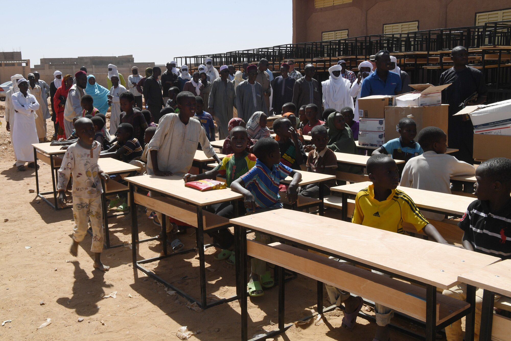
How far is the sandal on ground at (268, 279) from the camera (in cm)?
393.4
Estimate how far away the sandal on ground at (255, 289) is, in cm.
377.9
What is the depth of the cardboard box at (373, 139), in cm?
578.1
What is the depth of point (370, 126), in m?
5.770
